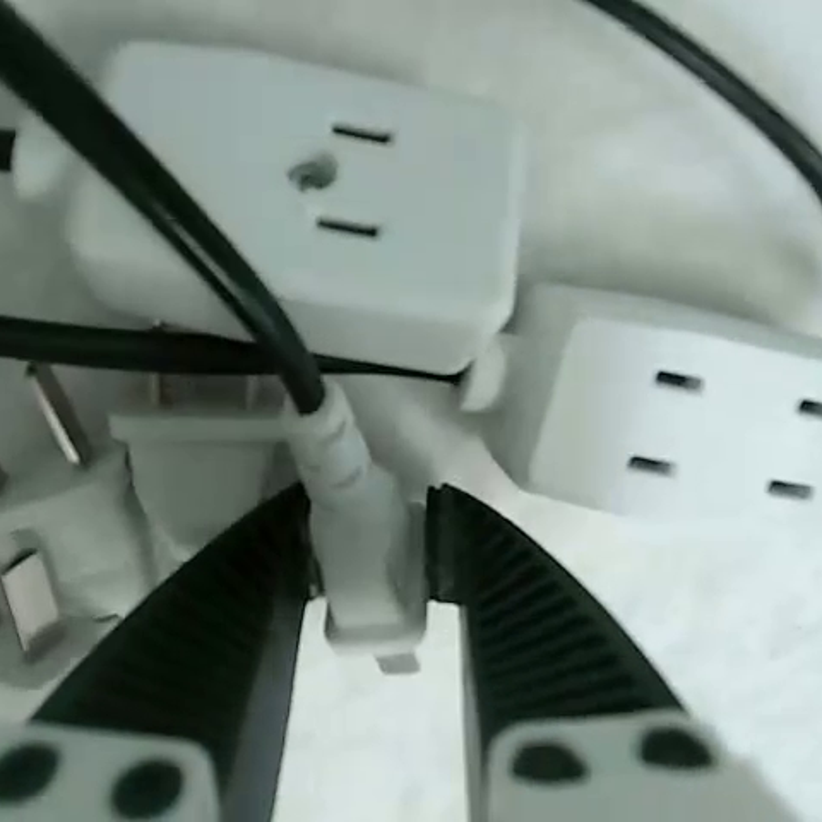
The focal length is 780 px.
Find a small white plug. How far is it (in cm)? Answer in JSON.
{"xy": [353, 512], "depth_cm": 10.6}
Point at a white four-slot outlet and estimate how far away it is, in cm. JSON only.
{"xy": [692, 428], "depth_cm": 10.8}
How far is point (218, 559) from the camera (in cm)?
10.7
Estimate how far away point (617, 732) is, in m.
0.077
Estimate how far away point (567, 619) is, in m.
0.097
